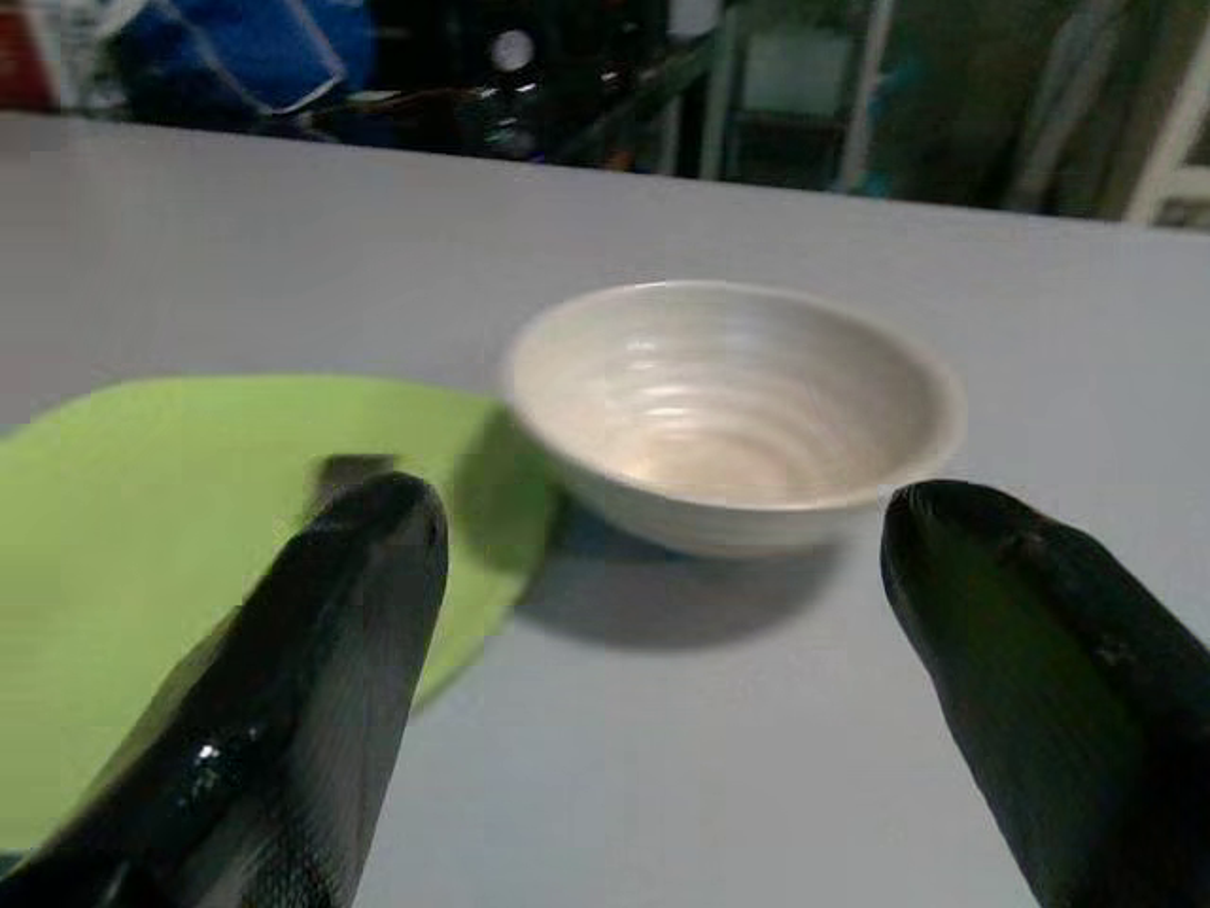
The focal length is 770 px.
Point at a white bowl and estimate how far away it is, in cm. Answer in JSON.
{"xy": [734, 405], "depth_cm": 31.3}
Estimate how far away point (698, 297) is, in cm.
31.9
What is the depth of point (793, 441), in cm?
29.2
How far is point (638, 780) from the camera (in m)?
0.193
